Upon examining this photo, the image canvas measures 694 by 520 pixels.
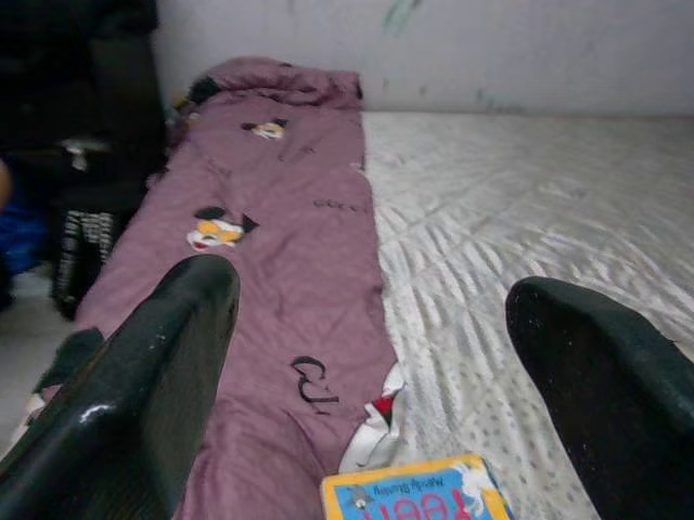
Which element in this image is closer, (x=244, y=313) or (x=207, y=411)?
(x=207, y=411)

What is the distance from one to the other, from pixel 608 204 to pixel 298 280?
2.271ft

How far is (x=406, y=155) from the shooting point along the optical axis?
1088 millimetres

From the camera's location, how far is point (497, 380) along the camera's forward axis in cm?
52.2

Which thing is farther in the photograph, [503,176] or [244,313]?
[503,176]

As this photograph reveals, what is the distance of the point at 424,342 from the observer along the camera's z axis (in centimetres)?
57.0

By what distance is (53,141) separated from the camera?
3.258 ft

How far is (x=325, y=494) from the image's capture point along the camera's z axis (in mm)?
393

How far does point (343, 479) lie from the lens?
40.6 cm

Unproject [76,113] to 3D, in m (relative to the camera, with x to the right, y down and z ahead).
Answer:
(-0.604, -0.323, 0.966)

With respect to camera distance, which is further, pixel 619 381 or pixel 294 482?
pixel 294 482

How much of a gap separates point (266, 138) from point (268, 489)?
86.5 centimetres

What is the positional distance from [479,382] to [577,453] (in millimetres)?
469

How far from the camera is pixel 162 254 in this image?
2.246 feet

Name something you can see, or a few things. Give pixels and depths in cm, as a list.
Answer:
- mauve cartoon-print blanket (270, 226): 74.6 cm
- pale quilted mattress (530, 226): 82.6 cm

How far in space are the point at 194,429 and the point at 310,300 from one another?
0.51m

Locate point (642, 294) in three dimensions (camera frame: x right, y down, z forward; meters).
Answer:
(0.448, 0.053, 0.671)

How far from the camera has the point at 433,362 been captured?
543 mm
